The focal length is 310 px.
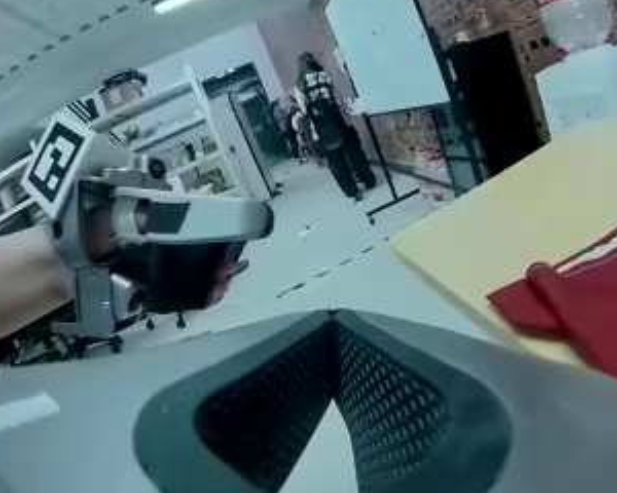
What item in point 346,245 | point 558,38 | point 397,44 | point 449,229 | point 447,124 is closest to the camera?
point 449,229

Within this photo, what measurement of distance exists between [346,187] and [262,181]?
1.957 metres

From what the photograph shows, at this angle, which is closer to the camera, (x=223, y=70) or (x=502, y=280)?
(x=502, y=280)

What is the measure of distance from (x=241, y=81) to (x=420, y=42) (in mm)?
3687

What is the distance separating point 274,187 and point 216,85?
181.9 cm

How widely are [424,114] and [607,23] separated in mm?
1133

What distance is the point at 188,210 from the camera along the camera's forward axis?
19.1 centimetres

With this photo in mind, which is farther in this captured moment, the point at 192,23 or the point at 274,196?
the point at 274,196

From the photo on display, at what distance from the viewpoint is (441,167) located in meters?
1.790

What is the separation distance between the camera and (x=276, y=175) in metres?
4.920

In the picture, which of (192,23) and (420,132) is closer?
(420,132)

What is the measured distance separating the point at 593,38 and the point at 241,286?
8.415ft

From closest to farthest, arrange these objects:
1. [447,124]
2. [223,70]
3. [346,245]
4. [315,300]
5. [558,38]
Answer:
[558,38]
[447,124]
[315,300]
[346,245]
[223,70]

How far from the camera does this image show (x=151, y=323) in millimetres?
2438

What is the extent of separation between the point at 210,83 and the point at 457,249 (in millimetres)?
4546

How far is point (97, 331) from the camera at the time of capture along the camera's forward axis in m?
0.211

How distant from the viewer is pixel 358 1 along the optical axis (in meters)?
1.312

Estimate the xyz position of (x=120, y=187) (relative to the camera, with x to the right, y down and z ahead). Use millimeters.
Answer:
(-127, -34, 192)

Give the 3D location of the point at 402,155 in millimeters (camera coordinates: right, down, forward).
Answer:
(737, -700, 2297)

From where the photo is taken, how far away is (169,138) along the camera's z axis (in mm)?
3184

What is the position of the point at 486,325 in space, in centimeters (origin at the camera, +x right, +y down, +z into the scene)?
(18.4, 9.2, 30.8)

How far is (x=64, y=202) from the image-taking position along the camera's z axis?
0.602 feet

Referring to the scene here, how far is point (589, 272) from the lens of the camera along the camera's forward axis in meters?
0.247
